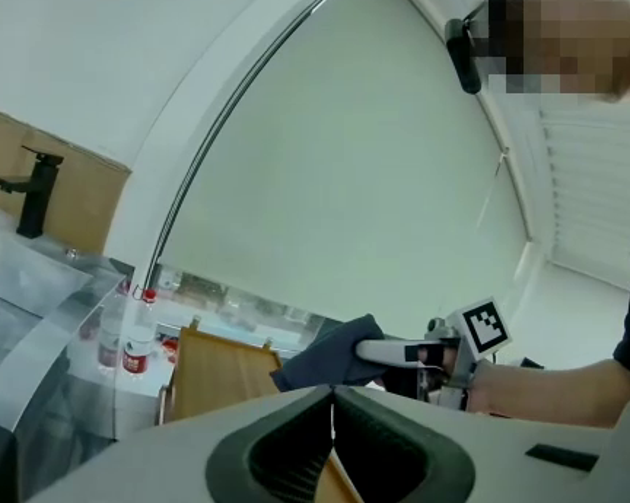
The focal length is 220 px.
Now determine: the point at (226, 346) or the point at (490, 271), which is farther from the camera?
(A) the point at (226, 346) (B) the point at (490, 271)
B
What's the depth to the point at (165, 142)?
(A) 23.7 cm (B) 44.8 cm (C) 12.5 cm
B
Estimate the distance from the camera to the point at (218, 311).
(A) 117.9 cm (B) 179.1 cm
A
Find the depth of the point at (283, 267).
(A) 22.3 cm (B) 44.5 cm (C) 88.9 cm (D) 177.4 cm
C
Which is closer to the camera if you compare the point at (264, 306) and the point at (500, 168)?
(A) the point at (500, 168) (B) the point at (264, 306)
B
Give an estimate of the distance between the point at (500, 168) and the point at (490, 271).
(A) 18.5 cm (B) 58.3 cm (C) 32.8 cm (D) 103.5 cm
D
Can you measure the point at (264, 306) to the point at (283, 267)?
(A) 28.0 cm (B) 46.0 cm
B
